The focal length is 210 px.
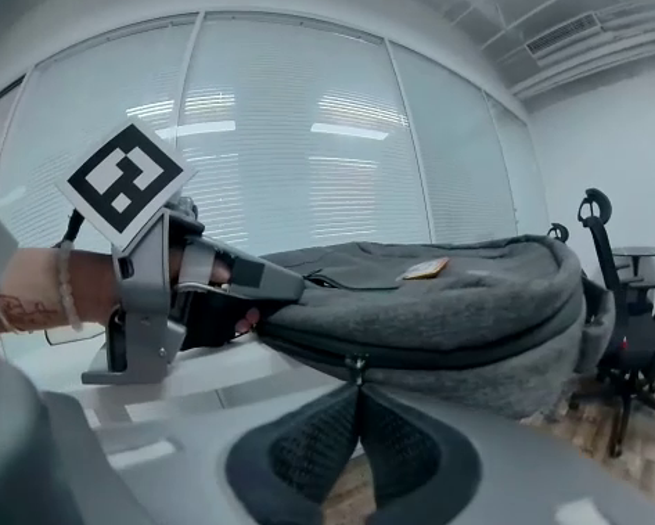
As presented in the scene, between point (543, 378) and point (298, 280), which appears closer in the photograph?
point (543, 378)

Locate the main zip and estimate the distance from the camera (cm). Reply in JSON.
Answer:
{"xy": [485, 345], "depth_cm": 6.9}

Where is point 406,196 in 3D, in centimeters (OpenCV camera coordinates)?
(38.1, -33.6, 96.6)

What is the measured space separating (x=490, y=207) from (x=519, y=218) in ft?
1.75

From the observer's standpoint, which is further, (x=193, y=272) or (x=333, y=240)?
(x=333, y=240)

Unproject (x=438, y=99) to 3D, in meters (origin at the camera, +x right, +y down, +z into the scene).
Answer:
(0.701, -1.137, 1.109)

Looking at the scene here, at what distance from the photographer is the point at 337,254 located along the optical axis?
39.6 centimetres

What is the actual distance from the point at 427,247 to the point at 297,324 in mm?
317

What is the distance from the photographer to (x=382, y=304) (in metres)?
0.10

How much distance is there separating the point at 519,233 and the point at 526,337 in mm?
2036

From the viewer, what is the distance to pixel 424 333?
80 millimetres

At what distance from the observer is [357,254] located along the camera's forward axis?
443 millimetres

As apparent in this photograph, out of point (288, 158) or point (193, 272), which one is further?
point (288, 158)

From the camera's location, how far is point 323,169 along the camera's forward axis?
841mm

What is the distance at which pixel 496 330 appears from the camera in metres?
0.07

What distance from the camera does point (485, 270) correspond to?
0.18 meters

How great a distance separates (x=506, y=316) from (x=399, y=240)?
92.2 cm

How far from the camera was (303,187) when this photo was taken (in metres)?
0.81
